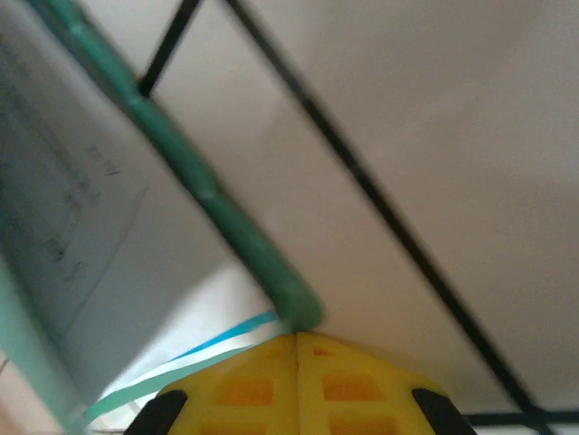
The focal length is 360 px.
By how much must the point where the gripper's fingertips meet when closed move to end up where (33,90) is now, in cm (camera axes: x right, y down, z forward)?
(-7.7, -7.3, 1.1)

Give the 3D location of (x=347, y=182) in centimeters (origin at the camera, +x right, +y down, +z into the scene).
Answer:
(1.0, -0.7, 6.3)

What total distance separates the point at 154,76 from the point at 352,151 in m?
0.047

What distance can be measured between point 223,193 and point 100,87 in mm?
41

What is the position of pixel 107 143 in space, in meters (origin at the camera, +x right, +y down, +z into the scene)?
(-0.049, -0.021, 0.096)

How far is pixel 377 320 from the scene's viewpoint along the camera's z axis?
2.92 inches

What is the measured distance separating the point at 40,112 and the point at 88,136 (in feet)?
0.072

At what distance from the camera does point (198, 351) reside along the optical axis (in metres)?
0.123

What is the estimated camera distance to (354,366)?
7.2cm

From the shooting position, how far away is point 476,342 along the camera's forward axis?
0.064m

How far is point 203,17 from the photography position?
0.212 ft

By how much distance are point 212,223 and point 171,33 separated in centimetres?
4.1

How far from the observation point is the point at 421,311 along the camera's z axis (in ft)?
0.221

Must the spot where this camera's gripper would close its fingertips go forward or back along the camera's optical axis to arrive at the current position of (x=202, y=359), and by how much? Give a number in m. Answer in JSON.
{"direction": "forward", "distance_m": 0.031}

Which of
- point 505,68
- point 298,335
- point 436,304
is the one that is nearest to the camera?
point 505,68

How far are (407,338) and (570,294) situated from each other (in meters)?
0.030

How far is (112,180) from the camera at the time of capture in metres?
0.103

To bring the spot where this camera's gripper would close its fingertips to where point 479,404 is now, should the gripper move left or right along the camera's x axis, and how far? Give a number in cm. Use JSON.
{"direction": "right", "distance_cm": 3.6}

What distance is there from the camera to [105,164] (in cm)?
10.1

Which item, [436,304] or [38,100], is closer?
[436,304]

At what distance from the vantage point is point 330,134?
0.202ft

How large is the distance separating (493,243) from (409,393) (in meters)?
0.029

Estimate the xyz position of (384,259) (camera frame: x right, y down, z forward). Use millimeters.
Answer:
(18, 7, 66)

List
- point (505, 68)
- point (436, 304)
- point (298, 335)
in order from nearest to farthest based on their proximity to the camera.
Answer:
point (505, 68), point (436, 304), point (298, 335)

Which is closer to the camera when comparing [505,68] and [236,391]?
[505,68]

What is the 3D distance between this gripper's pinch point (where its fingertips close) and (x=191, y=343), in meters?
0.047

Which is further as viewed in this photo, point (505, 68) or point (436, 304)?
point (436, 304)
